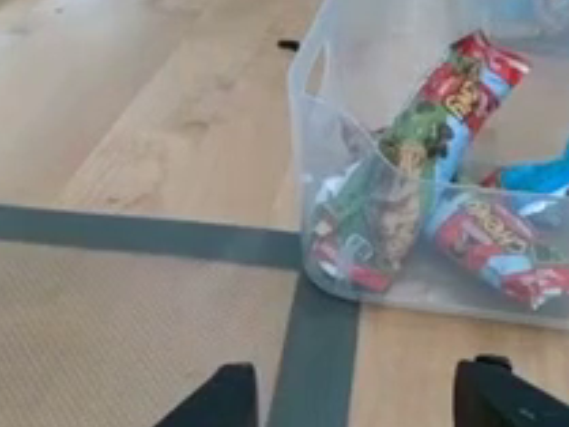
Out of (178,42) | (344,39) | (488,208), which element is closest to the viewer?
(488,208)

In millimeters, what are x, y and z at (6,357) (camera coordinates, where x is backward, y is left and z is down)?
(-307, 98, 51)

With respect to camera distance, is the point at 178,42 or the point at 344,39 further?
the point at 178,42

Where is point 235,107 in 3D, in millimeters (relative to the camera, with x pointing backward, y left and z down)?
(-473, 26, -57)

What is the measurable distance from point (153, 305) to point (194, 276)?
0.078 ft

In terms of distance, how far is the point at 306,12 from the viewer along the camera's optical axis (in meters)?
0.593

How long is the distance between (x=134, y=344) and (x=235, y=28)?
0.303 m

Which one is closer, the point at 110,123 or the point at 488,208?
the point at 488,208

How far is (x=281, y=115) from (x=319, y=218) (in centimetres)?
15.7

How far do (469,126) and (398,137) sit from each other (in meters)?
0.033

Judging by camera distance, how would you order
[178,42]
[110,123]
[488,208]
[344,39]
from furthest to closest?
1. [178,42]
2. [110,123]
3. [344,39]
4. [488,208]

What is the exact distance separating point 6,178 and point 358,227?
18.4cm

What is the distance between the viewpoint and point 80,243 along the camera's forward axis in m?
0.366

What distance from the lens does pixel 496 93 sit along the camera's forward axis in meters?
0.383

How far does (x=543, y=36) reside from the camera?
53.6cm

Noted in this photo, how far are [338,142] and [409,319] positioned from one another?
7.5 cm

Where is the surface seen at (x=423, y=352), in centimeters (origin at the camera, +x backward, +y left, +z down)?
(-31.2, -4.9, 4.9)

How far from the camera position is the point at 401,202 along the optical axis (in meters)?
0.304

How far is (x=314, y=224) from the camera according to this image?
0.321m

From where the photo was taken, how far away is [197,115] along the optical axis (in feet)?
1.521

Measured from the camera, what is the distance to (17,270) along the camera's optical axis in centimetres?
34.9

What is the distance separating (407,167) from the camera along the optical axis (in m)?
0.357
